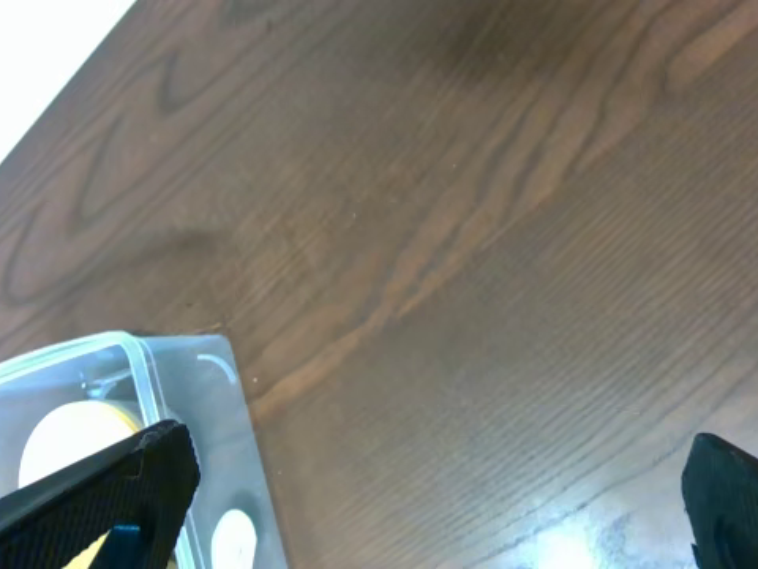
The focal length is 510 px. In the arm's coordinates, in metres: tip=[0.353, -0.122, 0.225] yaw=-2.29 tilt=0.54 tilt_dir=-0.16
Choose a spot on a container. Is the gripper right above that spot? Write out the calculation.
Container: at (165, 376)
Going straight down, the gripper lands at: (548, 347)
Offset right in the image ≈ -0.217 m
Offset up in the image ≈ -0.019 m
Image right, in the arm's axes = (cos(yaw), sin(yaw)) = (cos(-2.29), sin(-2.29)) = (-0.659, -0.752)
Image up, in the arm's axes = (-sin(yaw), cos(yaw)) = (0.752, -0.659)
Move = offset right × image right + offset up × image up = -0.217 × (-0.659, -0.752) + (-0.019) × (0.752, -0.659) = (0.129, 0.176) m
Goal = tip + move = (0.353, -0.122) + (0.129, 0.176) = (0.482, 0.054) m
Distance to move = √(0.129² + 0.176²) = 0.218 m
Lined up (within 0.02 m)? 0.218 ≥ 0.02, so no
